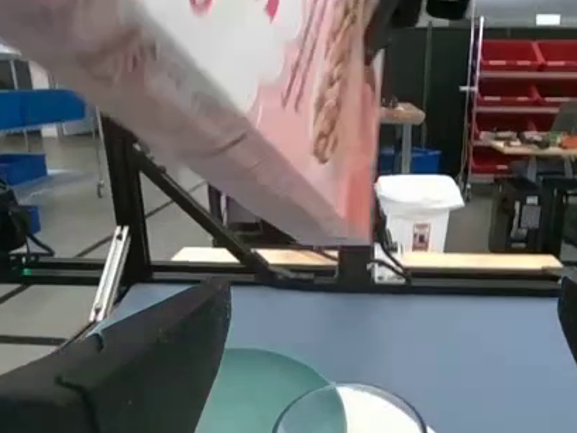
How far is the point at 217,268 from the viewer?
0.802 m

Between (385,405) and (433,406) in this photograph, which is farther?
(433,406)

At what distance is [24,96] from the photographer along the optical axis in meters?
3.736

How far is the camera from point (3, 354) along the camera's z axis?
235.1cm

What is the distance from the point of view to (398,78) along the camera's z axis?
4.375m

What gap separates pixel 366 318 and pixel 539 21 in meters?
4.611

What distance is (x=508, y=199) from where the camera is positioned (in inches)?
110.00

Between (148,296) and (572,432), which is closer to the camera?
(572,432)

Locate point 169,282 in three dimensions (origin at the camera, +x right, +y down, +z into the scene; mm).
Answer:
(-191, 109, 781)

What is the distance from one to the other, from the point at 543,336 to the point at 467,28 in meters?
4.331

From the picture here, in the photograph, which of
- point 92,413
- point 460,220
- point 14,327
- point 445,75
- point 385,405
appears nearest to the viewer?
point 92,413

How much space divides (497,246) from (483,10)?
278.5 centimetres

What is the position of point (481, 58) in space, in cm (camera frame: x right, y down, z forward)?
(183.3, -150.3, 410.5)

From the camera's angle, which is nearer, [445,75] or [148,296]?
[148,296]

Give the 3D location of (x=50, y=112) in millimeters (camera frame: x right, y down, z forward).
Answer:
(-1902, -844, 3937)

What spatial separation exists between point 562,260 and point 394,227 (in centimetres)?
119.9

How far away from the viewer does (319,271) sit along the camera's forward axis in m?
0.770

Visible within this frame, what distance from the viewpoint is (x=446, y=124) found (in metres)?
4.175

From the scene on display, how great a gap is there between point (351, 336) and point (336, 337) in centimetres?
2.1

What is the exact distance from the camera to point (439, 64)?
166.31 inches

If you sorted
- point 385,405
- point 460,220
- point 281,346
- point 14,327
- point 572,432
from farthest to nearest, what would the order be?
point 460,220 > point 14,327 > point 281,346 > point 572,432 > point 385,405

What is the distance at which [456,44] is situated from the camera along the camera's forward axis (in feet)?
13.591

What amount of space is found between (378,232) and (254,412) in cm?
39.6
